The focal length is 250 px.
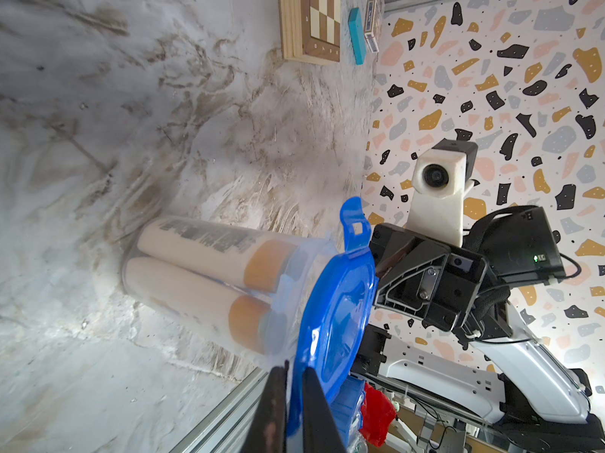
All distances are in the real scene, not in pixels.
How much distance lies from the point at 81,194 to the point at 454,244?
283mm

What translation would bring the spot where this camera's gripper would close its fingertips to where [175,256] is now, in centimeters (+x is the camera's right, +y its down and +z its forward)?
(-8.1, -3.5, 7.1)

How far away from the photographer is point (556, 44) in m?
0.60

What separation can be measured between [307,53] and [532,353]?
45.6cm

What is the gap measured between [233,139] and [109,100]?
0.11 meters

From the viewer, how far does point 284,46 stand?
310 millimetres

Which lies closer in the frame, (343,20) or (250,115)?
(250,115)

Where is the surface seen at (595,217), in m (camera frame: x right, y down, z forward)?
(0.677, -0.020, 0.609)

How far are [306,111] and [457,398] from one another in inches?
19.87

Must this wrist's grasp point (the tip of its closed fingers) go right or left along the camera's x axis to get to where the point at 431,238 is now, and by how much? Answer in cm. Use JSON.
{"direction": "right", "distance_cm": 11.9}

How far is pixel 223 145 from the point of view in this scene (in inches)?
9.78

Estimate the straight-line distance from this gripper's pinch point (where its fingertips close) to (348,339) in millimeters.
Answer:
54

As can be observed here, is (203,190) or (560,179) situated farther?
(560,179)

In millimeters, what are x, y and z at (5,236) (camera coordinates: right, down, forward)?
(-150, 5, 124)

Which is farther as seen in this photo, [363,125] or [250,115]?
[363,125]

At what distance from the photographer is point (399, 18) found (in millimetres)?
714

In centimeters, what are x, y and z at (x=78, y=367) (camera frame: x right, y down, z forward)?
(-14.7, 8.7, 15.9)

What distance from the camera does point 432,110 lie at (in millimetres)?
711

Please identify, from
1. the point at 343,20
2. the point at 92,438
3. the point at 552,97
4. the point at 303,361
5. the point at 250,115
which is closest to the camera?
the point at 303,361

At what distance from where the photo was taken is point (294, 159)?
37.8 cm

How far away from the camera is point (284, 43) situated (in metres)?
0.31

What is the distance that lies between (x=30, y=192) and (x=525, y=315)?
95.0 cm

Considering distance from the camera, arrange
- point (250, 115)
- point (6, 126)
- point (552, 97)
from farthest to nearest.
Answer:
point (552, 97), point (250, 115), point (6, 126)

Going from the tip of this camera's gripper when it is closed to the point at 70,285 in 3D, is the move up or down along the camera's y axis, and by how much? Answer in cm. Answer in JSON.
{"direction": "up", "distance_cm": 2.0}

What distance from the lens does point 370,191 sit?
0.80 m

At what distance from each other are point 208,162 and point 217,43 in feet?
0.32

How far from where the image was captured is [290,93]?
1.131ft
